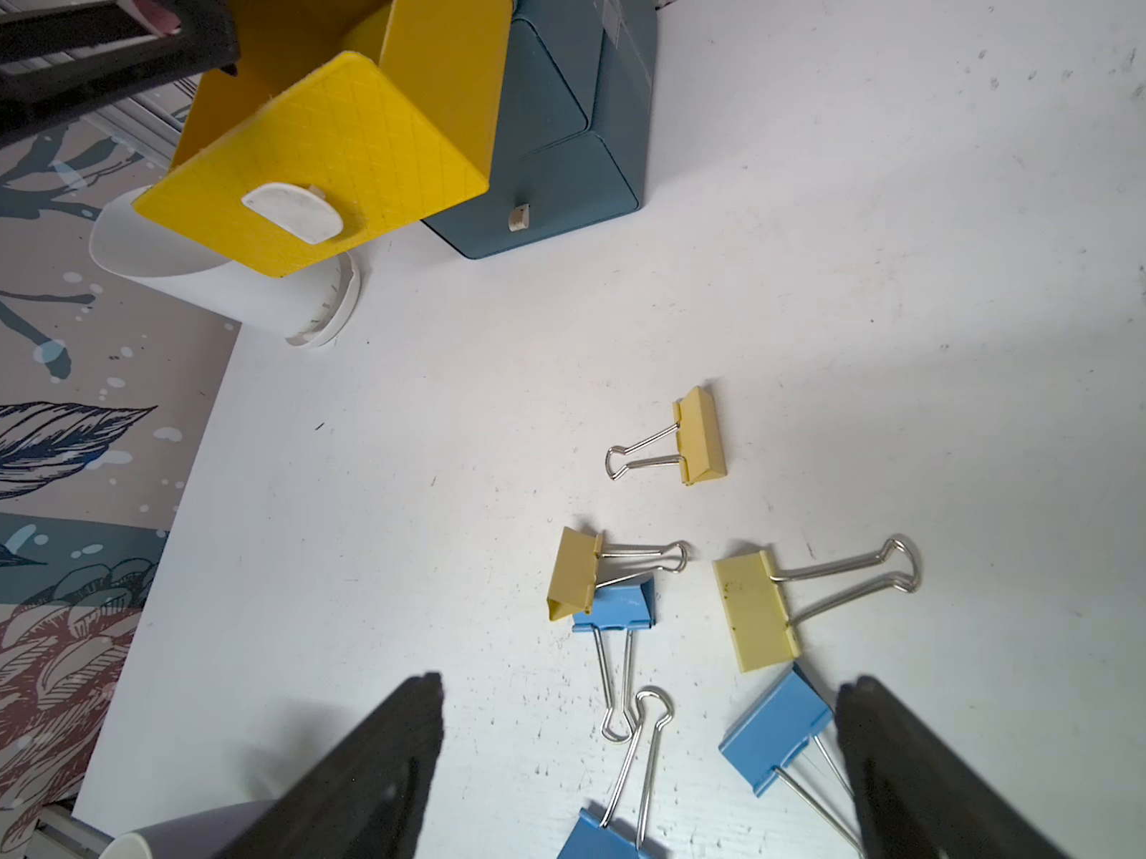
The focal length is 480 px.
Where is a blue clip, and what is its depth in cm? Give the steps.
Position in the image: (788, 717)
Edges: (738, 770), (814, 690)
Span in pixels = sqrt((814 - 738)^2 + (770 - 690)^2) = 110 px
Real span: about 5.1 cm
Distance from the camera = focal length * real span / span in pixels = 480 * 5.1 / 110 = 22.3 cm
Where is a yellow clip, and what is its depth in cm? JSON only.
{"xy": [697, 457], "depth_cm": 28.9}
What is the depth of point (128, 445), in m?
0.592
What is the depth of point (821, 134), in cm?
33.5
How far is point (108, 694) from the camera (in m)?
0.550
